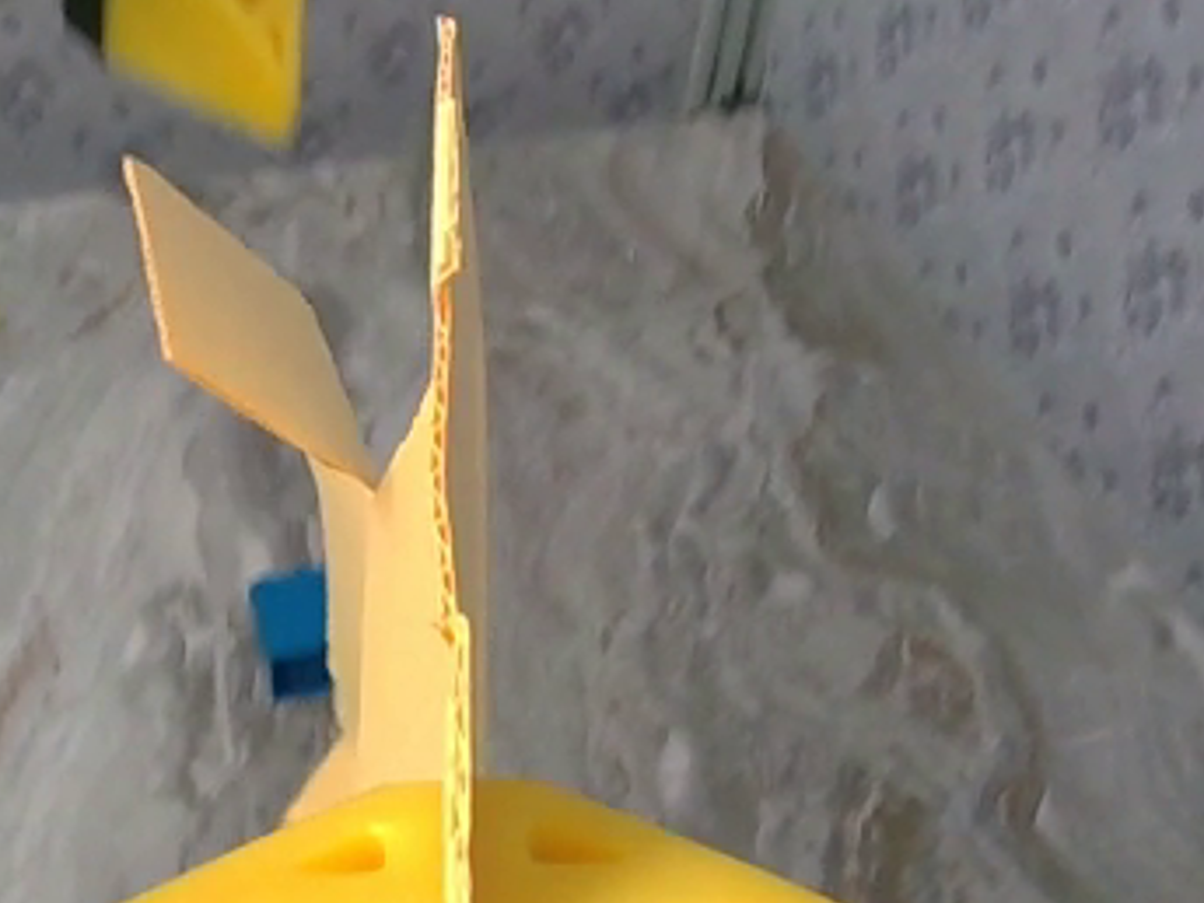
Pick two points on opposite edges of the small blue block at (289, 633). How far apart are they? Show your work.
Real size ~ 4.7 cm
Edges: (286, 576), (293, 695)
Apparent size = sqrt((293 - 286)**2 + (695 - 576)**2) = 119 px
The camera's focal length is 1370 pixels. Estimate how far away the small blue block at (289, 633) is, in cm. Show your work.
Depth = focal length * real size / apparent size = 1370 * 4.7 / 119 = 54.1 cm
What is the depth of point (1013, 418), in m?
0.701
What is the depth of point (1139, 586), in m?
0.620
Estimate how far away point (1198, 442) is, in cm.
61.6
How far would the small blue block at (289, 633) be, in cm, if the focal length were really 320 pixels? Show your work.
Depth = focal length * real size / apparent size = 320 * 4.7 / 119 = 12.6 cm
